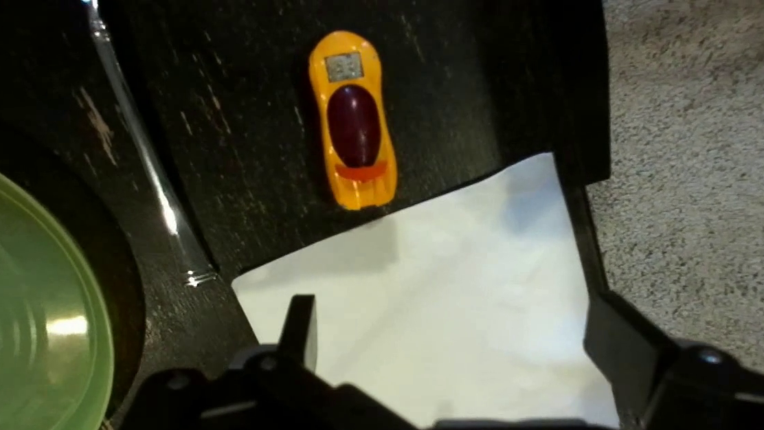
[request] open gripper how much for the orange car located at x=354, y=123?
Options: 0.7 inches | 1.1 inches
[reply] 1.1 inches
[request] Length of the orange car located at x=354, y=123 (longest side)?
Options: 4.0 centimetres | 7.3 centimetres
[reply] 7.3 centimetres
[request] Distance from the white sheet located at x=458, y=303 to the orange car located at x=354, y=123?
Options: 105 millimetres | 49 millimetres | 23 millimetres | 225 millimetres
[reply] 105 millimetres
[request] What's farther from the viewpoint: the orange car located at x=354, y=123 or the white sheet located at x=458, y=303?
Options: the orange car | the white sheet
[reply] the white sheet
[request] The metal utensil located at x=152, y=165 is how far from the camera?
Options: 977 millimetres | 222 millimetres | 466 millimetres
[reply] 222 millimetres
